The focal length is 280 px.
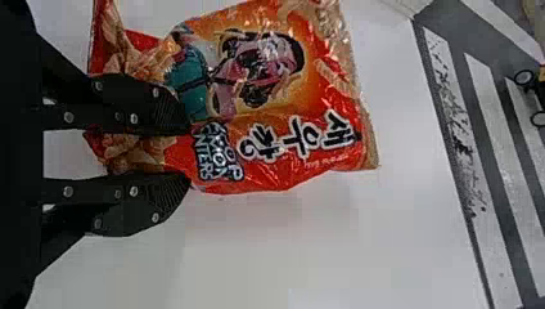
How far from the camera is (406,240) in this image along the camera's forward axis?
0.34 m

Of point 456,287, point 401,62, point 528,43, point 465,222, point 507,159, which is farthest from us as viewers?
point 528,43

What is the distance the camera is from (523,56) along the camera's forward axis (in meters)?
4.08

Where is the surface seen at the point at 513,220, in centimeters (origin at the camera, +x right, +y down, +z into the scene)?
(196.4, 56.1, 229.8)

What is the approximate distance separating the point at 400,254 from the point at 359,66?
250 millimetres

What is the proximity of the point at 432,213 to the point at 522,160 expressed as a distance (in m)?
3.33

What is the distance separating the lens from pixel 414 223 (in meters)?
0.35

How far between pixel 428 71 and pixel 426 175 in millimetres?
2204

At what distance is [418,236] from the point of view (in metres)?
0.35

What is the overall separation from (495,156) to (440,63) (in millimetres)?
974

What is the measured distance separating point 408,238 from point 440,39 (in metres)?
2.84

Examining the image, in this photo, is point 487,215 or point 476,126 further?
point 476,126

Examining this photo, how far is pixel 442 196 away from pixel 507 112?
136.18 inches

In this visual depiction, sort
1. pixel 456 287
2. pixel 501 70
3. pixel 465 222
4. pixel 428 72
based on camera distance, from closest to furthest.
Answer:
1. pixel 456 287
2. pixel 465 222
3. pixel 428 72
4. pixel 501 70

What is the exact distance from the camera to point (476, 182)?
2.14 meters

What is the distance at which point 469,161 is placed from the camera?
2173 mm

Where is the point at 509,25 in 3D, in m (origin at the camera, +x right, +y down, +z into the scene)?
(3.530, -1.944, 4.206)

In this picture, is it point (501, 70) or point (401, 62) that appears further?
point (501, 70)

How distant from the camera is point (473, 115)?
2470 mm

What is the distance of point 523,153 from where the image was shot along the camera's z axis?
288.0 centimetres

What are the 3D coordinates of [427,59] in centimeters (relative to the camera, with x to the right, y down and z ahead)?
(123.8, -76.9, 228.3)

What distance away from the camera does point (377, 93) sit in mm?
393

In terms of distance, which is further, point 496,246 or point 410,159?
point 496,246
